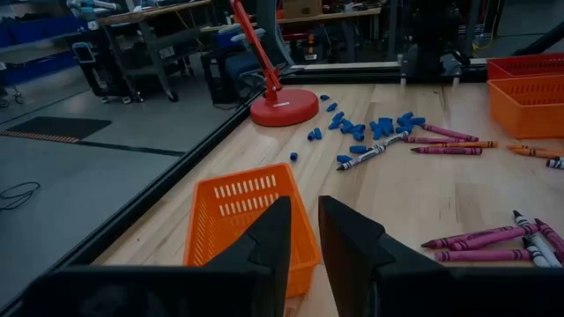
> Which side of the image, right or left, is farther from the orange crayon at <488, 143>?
left
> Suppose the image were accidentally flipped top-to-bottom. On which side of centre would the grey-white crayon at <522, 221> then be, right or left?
right
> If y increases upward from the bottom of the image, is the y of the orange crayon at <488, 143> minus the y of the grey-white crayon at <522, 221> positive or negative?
positive
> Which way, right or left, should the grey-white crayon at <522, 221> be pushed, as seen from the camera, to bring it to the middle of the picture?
left
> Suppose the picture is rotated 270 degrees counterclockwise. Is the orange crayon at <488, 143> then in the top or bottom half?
bottom
